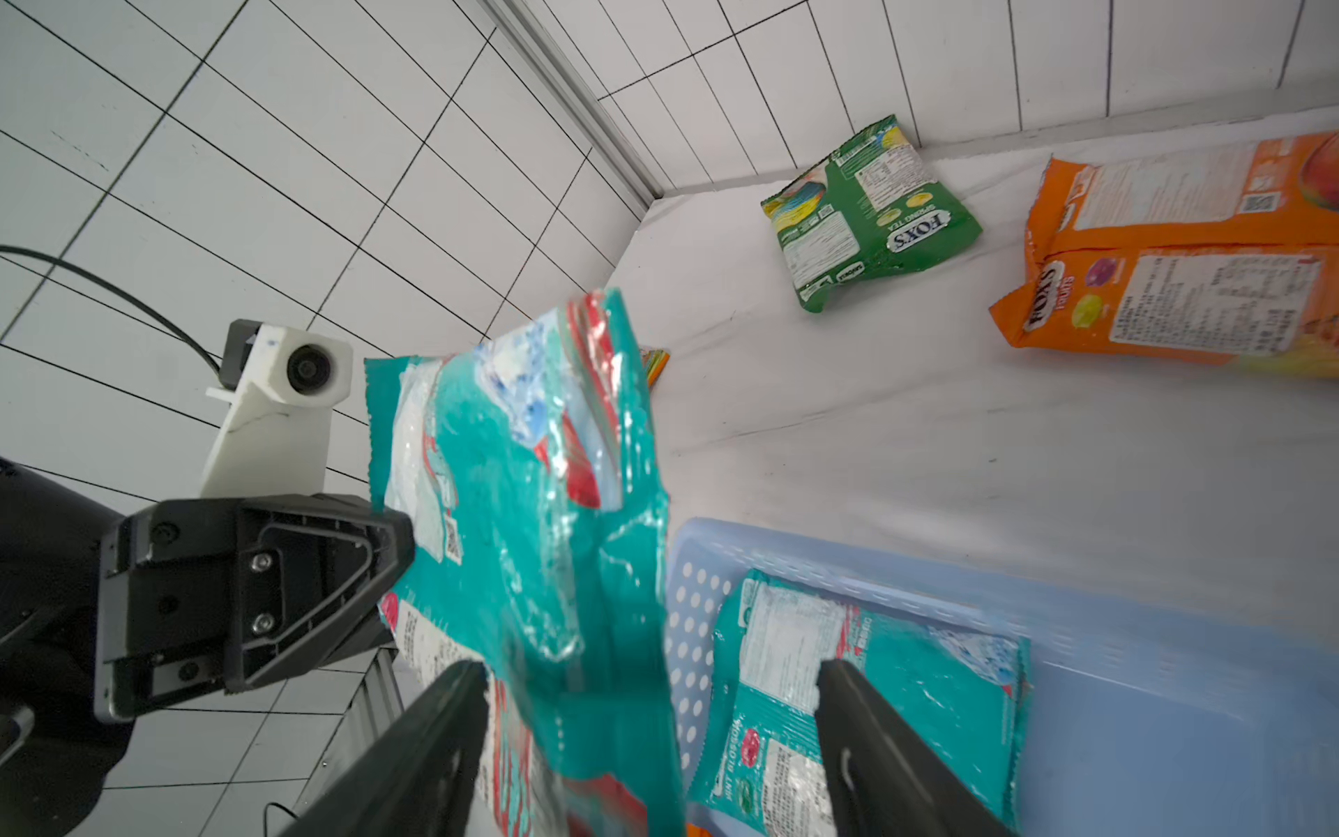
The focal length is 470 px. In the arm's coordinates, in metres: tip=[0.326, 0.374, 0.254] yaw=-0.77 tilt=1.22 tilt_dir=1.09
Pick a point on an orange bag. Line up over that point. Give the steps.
Orange bag: pixel (1190, 291)
Spot straight below the gripper: (926, 759)
Error right in the image: about 0.185 m
Error up in the image: about 0.174 m
Image right, in the arm's axes = (cos(yaw), sin(yaw)) = (cos(-0.77), sin(-0.77)) = (0.718, -0.696)
Image up, in the arm's axes = (-sin(yaw), cos(yaw)) = (0.696, 0.718)
Move = error right * image right + error up * image up = 0.185 * (0.718, -0.696) + 0.174 * (0.696, 0.718) = (0.254, -0.004) m
New position = tip + move = (0.326, 0.374) + (0.254, -0.004) = (0.580, 0.370) m
Distance to move = sqrt(0.254^2 + (-0.004)^2) = 0.254 m
Lined up already (within 0.02 m)? 0.254 >= 0.02, so no
